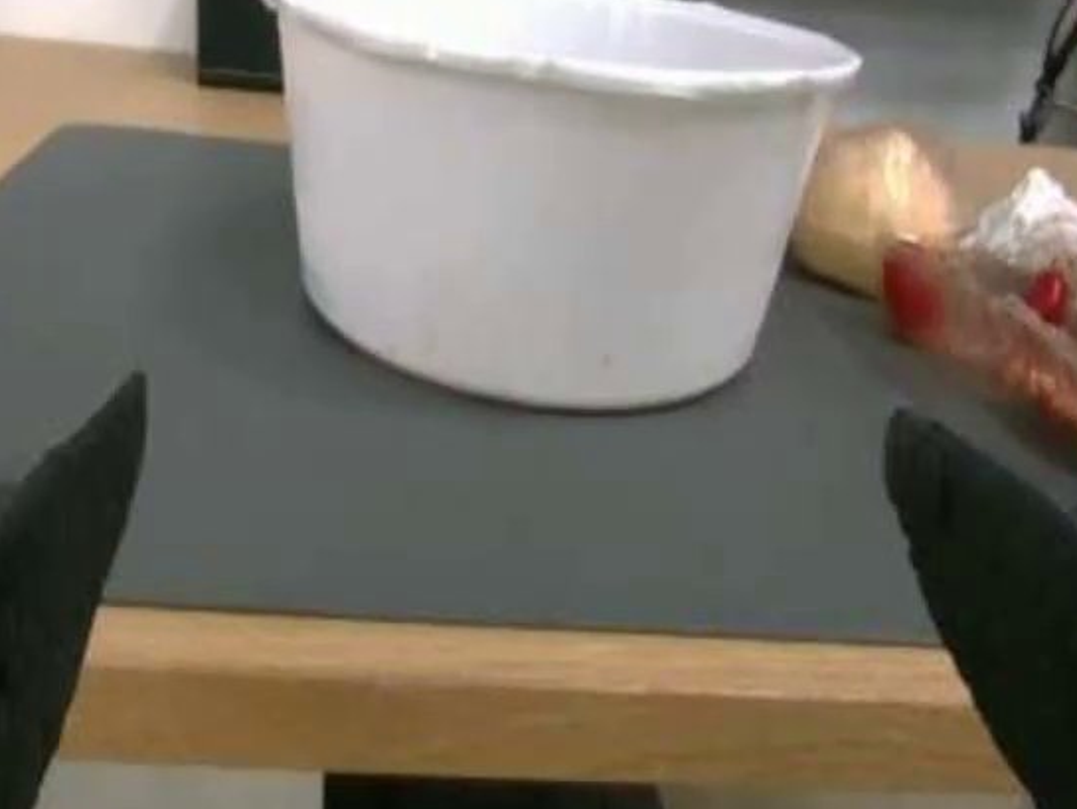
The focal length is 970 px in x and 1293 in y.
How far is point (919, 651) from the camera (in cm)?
26.2
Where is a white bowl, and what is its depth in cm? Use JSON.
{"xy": [550, 179], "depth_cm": 30.2}
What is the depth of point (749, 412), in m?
0.362
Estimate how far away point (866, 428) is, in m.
0.361
